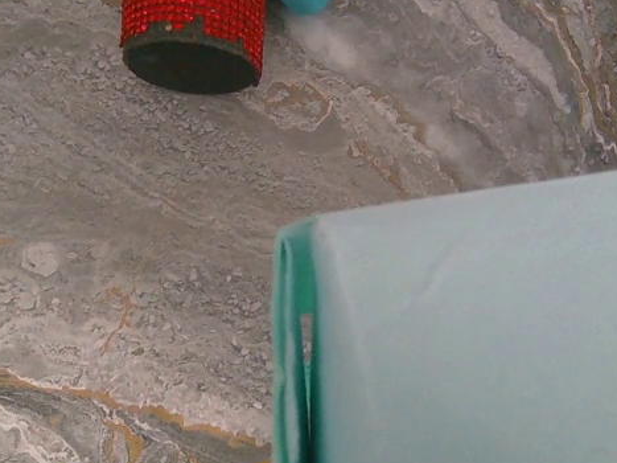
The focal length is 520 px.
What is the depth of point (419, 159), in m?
0.183
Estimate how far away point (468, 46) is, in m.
0.188
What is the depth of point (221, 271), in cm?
16.7
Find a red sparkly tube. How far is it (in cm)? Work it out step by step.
Pixel: (192, 31)
Edge pixels: (122, 34), (263, 34)
Span in the image = 263 - 122 = 141 px
Actual span ~ 3.7 cm
Depth = focal length * actual span / span in the image = 520 * 3.7 / 141 = 13.6 cm
